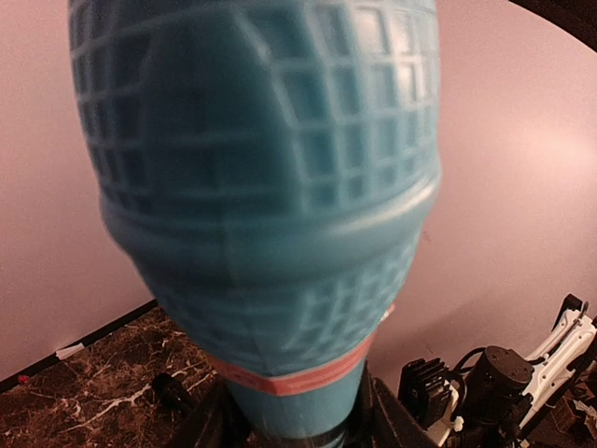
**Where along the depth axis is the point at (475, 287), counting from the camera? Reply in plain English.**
About 58 cm.

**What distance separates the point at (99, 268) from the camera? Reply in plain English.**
53 cm.

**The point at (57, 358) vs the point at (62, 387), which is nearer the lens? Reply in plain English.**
Pretty sure it's the point at (62, 387).

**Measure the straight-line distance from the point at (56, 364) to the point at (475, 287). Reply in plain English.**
The distance is about 82 cm.

